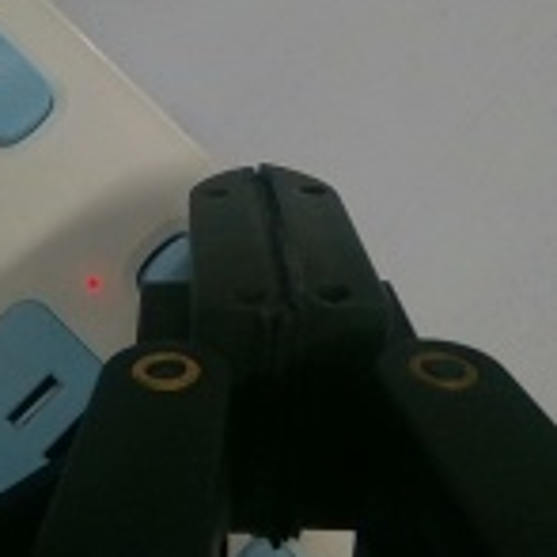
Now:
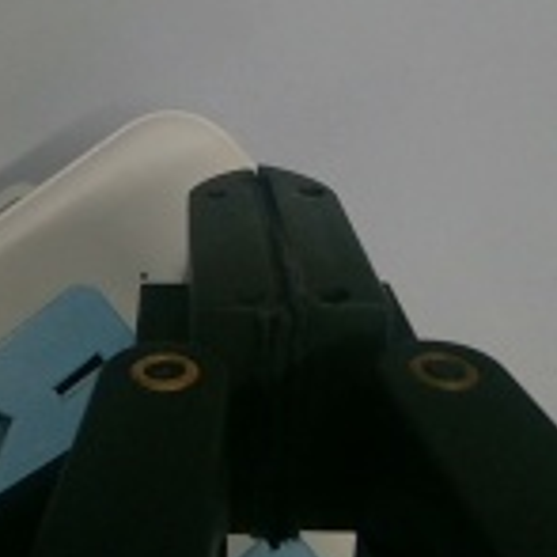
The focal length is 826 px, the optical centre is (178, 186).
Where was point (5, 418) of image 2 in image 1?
out of view
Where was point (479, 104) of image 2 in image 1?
out of view
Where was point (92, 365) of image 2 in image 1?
out of view
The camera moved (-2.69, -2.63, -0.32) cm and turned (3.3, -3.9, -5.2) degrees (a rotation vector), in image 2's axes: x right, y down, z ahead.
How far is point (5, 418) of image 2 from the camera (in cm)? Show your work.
Same point in image 1: out of view, so can't triangulate
Depth by eye ≈ 11.0 cm
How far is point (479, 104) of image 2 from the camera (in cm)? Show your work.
Same point in image 1: out of view, so can't triangulate
Depth by eye ≈ 16.9 cm
